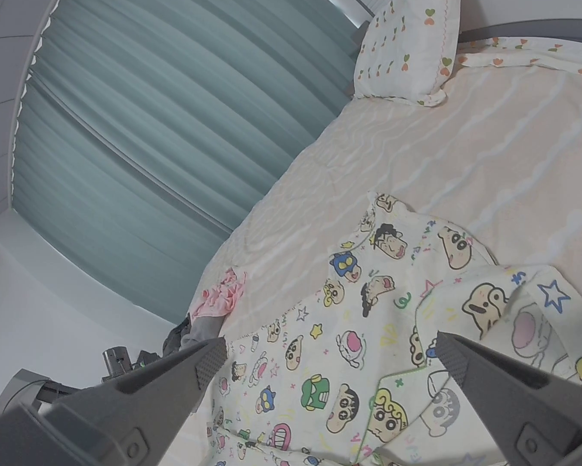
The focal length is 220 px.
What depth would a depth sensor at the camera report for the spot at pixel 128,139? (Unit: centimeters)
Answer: 140.3 cm.
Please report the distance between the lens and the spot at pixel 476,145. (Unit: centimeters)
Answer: 23.4 cm.
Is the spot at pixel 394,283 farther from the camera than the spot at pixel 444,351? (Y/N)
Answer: Y.
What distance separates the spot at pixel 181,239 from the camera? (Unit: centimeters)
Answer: 183.5 cm.
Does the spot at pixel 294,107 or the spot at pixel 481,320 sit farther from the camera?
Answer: The spot at pixel 294,107.
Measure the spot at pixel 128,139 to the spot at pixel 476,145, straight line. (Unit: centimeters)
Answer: 196.3 cm.
